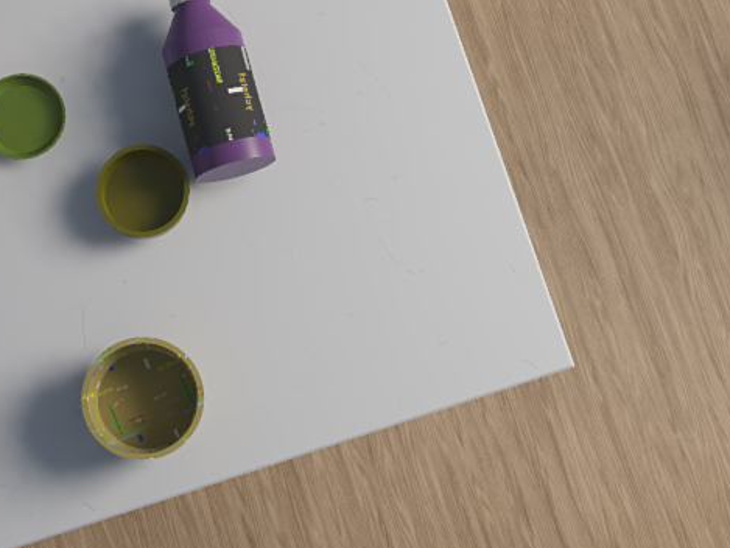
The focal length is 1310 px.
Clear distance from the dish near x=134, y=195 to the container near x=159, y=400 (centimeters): 7.5
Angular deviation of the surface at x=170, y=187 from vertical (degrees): 90
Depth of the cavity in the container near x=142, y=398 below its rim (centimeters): 4.0
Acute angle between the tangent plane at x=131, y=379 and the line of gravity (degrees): 90
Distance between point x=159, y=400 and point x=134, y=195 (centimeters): 15.3
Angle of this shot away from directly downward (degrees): 8
